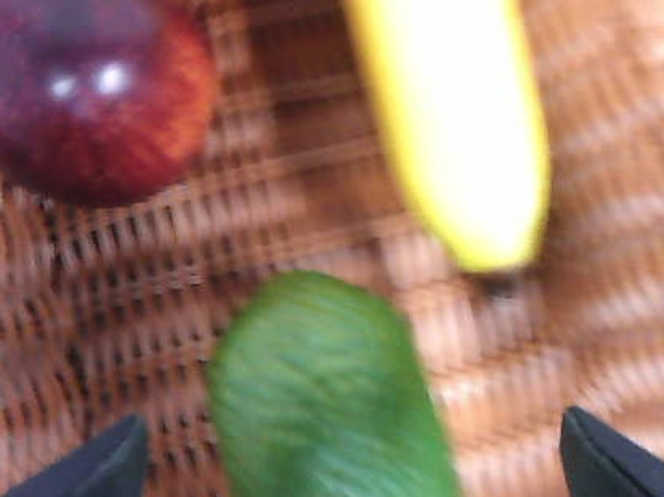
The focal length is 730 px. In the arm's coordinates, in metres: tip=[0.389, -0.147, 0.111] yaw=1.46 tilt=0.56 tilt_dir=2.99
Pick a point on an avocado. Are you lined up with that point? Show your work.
Avocado: at (337, 462)
Spot straight below the gripper: (359, 427)
Gap right in the image ≈ -0.004 m
Gap up in the image ≈ -0.008 m
Image right, in the arm's axes = (cos(yaw), sin(yaw)) = (cos(1.46), sin(1.46)) = (0.111, 0.994)
Image up, in the arm's axes = (-sin(yaw), cos(yaw)) = (-0.994, 0.111)
Move = gap right * image right + gap up * image up = -0.004 * (0.111, 0.994) + (-0.008) * (-0.994, 0.111) = (0.008, -0.005) m
Target = tip + move = (0.389, -0.147) + (0.008, -0.005) = (0.397, -0.152) m
Distance to move = sqrt(0.008^2 + (-0.005)^2) = 0.009 m
Lined up (within 0.02 m)? 0.009 < 0.02, so yes
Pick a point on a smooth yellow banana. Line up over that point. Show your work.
Smooth yellow banana: at (443, 63)
Spot straight below the gripper: (359, 427)
Gap right in the image ≈ 0.022 m
Gap up in the image ≈ 0.084 m
Image right, in the arm's axes = (cos(yaw), sin(yaw)) = (cos(1.46), sin(1.46)) = (0.111, 0.994)
Image up, in the arm's axes = (-sin(yaw), cos(yaw)) = (-0.994, 0.111)
Move = gap right * image right + gap up * image up = 0.022 * (0.111, 0.994) + 0.084 * (-0.994, 0.111) = (-0.081, 0.031) m
Target = tip + move = (0.389, -0.147) + (-0.081, 0.031) = (0.308, -0.116) m
Distance to move = sqrt((-0.081)^2 + 0.031^2) = 0.087 m
Lined up before moving (within 0.02 m)? 0.087 >= 0.02, so no
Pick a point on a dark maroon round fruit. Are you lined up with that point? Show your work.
Dark maroon round fruit: at (63, 63)
Spot straight below the gripper: (359, 427)
Gap right in the image ≈ -0.061 m
Gap up in the image ≈ 0.074 m
Image right, in the arm's axes = (cos(yaw), sin(yaw)) = (cos(1.46), sin(1.46)) = (0.111, 0.994)
Image up, in the arm's axes = (-sin(yaw), cos(yaw)) = (-0.994, 0.111)
Move = gap right * image right + gap up * image up = -0.061 * (0.111, 0.994) + 0.074 * (-0.994, 0.111) = (-0.080, -0.052) m
Target = tip + move = (0.389, -0.147) + (-0.080, -0.052) = (0.309, -0.199) m
Distance to move = sqrt((-0.080)^2 + (-0.052)^2) = 0.095 m
Lined up (within 0.02 m)? 0.095 >= 0.02, so no
